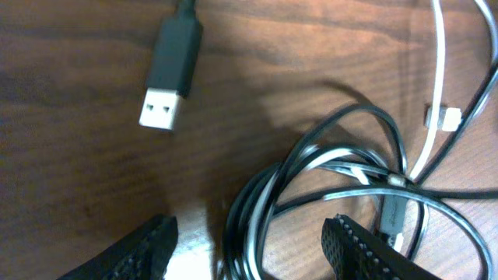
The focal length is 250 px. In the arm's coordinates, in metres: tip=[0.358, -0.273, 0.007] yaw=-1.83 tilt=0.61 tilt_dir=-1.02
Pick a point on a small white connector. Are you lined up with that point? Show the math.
Small white connector: at (442, 118)
Spot straight below the gripper: (244, 226)
Error right in the picture ≈ 0.151 m
Error up in the picture ≈ 0.047 m
Picture right, in the arm's axes = (cos(yaw), sin(yaw)) = (cos(-1.83), sin(-1.83)) = (-0.256, -0.967)
Picture up, in the arm's axes = (-sin(yaw), cos(yaw)) = (0.967, -0.256)
Move = error right × picture right + error up × picture up = 0.151 × (-0.256, -0.967) + 0.047 × (0.967, -0.256) = (0.007, -0.158) m
New position = tip + move = (0.358, -0.273) + (0.007, -0.158) = (0.365, -0.431) m
Length of the move = √(0.007² + (-0.158)²) = 0.158 m
Lined up (within 0.02 m)? 0.158 ≥ 0.02, so no
